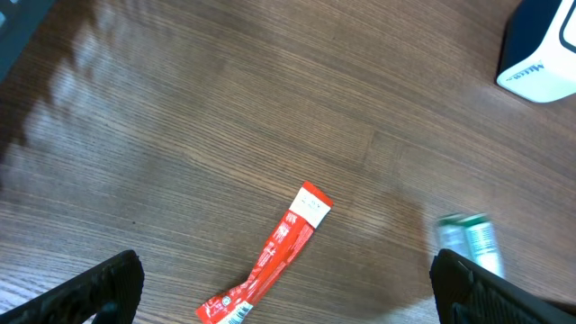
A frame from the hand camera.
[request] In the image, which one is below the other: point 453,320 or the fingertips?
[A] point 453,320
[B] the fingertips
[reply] A
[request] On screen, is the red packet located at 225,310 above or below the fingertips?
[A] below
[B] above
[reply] A
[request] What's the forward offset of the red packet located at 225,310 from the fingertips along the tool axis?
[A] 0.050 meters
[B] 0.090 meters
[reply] B
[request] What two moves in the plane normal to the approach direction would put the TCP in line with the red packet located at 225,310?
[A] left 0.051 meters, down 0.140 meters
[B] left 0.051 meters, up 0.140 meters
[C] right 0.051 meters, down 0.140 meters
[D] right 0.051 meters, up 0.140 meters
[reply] A
